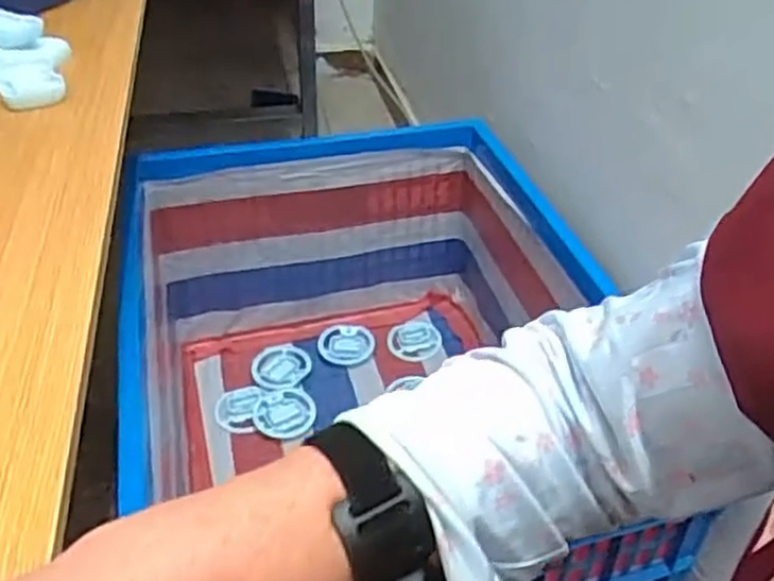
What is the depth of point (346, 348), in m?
1.45
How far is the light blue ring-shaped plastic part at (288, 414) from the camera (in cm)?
133.7
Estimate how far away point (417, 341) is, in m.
1.47
